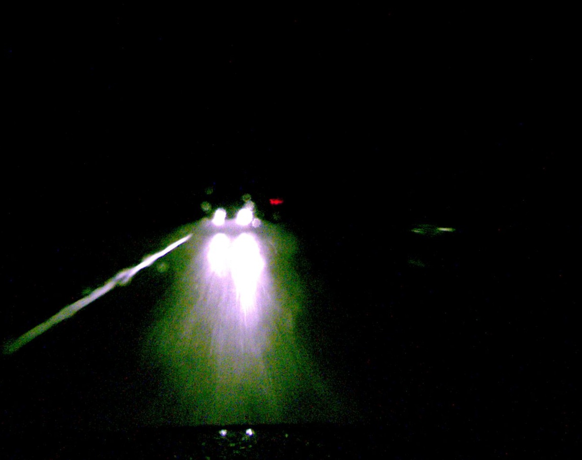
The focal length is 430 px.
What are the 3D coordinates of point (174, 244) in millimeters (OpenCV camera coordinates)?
(-4728, 606, 17145)

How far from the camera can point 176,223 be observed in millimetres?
32039

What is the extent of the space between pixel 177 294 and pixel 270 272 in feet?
9.19

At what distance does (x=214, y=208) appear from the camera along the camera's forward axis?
55.3m

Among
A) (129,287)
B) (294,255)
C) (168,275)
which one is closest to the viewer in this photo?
(129,287)

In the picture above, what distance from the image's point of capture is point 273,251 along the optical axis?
585 inches

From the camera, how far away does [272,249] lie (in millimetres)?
15250

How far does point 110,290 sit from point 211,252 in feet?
22.1

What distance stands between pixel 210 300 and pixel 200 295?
49 cm

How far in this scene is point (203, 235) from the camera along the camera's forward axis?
22.9 meters

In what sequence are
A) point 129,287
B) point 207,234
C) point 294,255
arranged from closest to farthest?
point 129,287 < point 294,255 < point 207,234

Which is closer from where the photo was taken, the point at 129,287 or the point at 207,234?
the point at 129,287

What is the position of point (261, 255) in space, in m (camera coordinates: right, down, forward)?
(-0.94, 0.80, 13.69)

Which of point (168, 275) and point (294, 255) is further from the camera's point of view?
point (294, 255)

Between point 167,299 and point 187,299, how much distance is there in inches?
15.1

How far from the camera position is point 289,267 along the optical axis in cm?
1091

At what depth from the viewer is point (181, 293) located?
27.2 ft

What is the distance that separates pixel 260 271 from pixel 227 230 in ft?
49.6

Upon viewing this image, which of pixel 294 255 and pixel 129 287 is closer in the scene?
pixel 129 287

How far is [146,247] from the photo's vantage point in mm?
16635

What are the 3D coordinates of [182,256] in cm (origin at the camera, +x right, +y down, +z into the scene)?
(-357, 88, 1398)

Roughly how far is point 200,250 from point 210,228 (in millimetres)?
13319

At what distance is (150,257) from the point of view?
1276 centimetres
